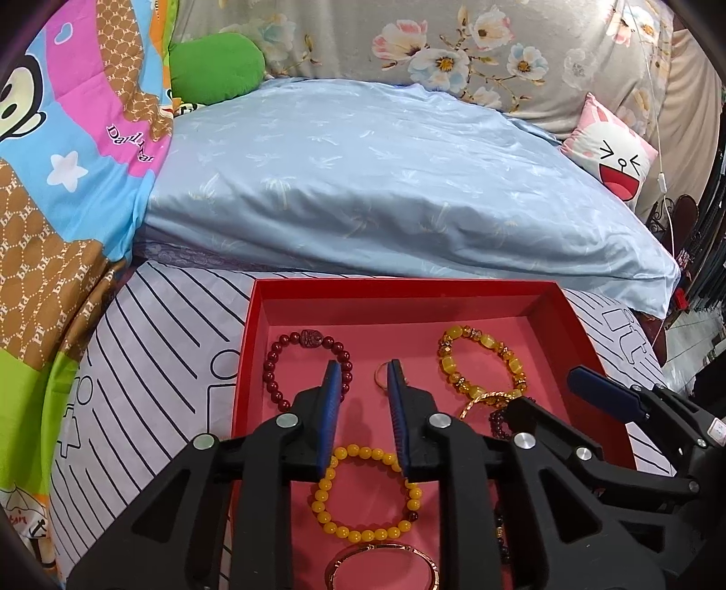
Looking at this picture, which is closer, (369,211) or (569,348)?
(569,348)

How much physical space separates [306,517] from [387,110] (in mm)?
723

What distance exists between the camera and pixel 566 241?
0.320 meters

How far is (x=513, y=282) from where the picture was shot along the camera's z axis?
0.634 feet

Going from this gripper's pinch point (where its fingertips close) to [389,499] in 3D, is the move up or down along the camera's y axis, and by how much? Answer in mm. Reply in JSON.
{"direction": "down", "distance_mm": 84}

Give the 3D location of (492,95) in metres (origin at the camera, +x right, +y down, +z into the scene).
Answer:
(0.495, -0.767, 0.782)

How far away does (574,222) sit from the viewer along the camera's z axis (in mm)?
338

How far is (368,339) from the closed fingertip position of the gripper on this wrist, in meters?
0.071

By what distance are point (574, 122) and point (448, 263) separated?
3.489 ft

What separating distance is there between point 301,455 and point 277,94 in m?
0.858

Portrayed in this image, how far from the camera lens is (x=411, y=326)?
211mm

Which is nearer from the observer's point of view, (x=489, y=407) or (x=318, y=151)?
(x=489, y=407)

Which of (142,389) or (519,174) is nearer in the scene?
(142,389)

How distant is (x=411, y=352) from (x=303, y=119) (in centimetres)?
46.6

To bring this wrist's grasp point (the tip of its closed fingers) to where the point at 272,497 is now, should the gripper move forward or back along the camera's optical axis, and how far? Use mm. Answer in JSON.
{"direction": "back", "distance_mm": 82}

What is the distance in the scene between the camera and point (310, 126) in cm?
41.1

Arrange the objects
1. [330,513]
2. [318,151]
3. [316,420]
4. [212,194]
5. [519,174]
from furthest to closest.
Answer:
1. [519,174]
2. [318,151]
3. [212,194]
4. [330,513]
5. [316,420]

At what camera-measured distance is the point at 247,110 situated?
19.24 inches

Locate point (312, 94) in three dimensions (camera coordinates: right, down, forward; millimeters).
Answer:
(-142, -559, 624)

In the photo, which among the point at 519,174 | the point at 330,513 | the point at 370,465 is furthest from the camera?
the point at 519,174

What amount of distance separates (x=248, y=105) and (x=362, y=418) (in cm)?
70.6

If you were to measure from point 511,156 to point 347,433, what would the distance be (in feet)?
1.968

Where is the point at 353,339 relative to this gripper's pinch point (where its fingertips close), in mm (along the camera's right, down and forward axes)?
(-7, -3, 69)

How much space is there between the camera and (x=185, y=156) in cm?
30.5

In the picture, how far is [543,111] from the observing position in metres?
0.758

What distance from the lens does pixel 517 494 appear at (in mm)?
48

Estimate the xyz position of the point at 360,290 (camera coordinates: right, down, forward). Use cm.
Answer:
(-0.2, -0.3, 18.1)
